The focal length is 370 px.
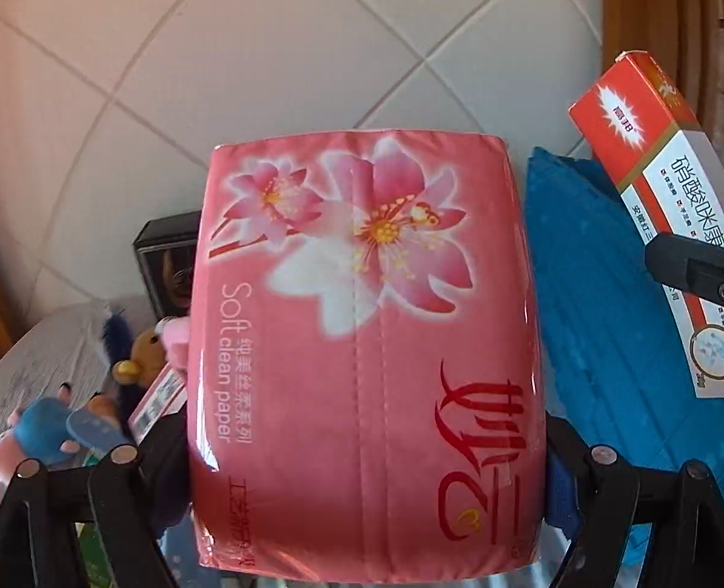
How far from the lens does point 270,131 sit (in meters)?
0.616

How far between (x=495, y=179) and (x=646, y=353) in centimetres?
25.5

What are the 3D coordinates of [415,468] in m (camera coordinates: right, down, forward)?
(0.012, 0.039, 0.076)

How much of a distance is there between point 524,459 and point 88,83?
0.762 m

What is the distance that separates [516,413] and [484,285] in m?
0.032

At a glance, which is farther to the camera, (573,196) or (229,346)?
(573,196)

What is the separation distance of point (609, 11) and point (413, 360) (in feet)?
2.945

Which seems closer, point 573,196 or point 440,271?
point 440,271

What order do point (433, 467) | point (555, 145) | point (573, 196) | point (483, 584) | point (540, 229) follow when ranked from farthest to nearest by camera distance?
point (555, 145)
point (540, 229)
point (573, 196)
point (483, 584)
point (433, 467)

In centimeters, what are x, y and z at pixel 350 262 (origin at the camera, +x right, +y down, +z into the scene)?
(-0.3, -0.7, 8.7)

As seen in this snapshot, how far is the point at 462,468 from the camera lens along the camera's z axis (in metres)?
0.076

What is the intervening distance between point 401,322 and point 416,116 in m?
0.673

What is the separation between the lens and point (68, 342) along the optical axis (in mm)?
593

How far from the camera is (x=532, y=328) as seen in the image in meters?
0.085

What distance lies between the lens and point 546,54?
2.006 ft

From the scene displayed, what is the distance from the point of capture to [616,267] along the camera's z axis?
0.942 feet

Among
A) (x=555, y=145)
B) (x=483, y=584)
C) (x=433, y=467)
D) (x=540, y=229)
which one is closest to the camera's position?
(x=433, y=467)

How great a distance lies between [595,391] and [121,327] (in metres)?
0.732

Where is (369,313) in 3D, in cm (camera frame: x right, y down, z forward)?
(0.2, 0.4, 8.4)

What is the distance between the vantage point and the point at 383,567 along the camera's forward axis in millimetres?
72

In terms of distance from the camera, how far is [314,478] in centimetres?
7.7

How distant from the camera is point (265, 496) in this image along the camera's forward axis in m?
0.077

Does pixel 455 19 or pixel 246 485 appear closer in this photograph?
pixel 246 485
